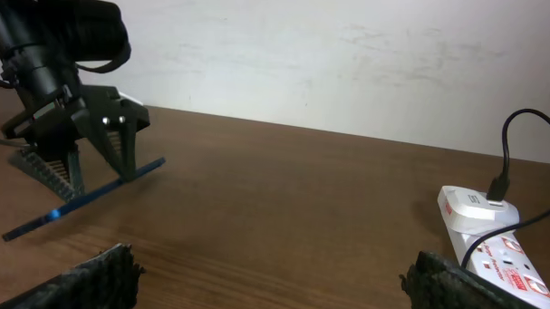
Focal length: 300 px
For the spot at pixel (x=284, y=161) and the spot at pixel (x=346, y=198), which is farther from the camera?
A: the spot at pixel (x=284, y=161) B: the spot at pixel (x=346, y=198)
A: the spot at pixel (x=284, y=161)
